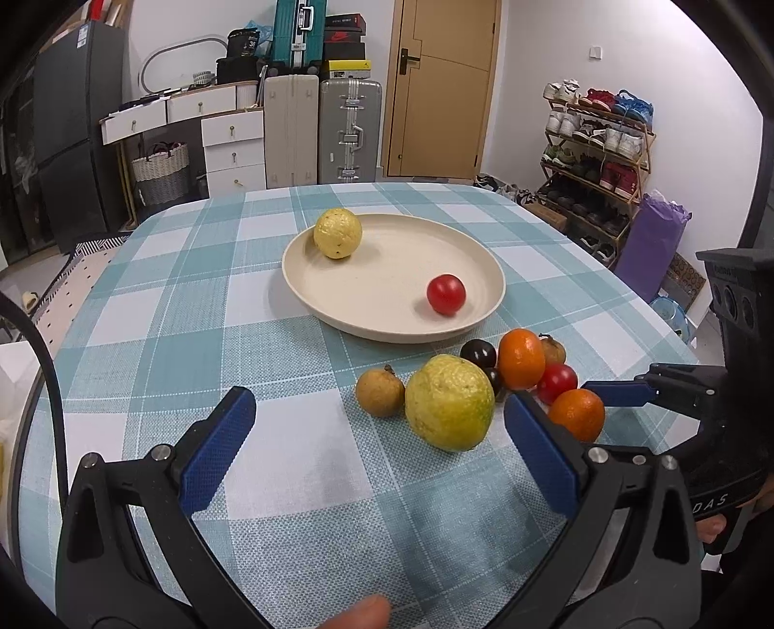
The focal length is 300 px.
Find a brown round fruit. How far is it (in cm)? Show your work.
Location: (380, 392)
Endpoints: (373, 368), (386, 417)
Apparent size = √((386 - 373)² + (417 - 368)²) = 51 px
Actual size ≈ 3.3 cm
Depth = focal length × actual size / apparent size = 300 × 3.3 / 51 = 19.4 cm
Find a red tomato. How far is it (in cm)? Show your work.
Location: (447, 293)
Endpoints: (435, 277), (457, 310)
Apparent size = √((457 - 435)² + (310 - 277)²) = 40 px
Actual size ≈ 3.8 cm
Depth = focal length × actual size / apparent size = 300 × 3.8 / 40 = 28.5 cm
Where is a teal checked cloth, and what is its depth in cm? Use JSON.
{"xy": [332, 507], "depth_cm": 14.2}
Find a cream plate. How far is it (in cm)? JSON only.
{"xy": [372, 295], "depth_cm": 29.7}
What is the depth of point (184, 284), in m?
0.28
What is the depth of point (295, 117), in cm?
145.4
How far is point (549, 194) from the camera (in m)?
1.78
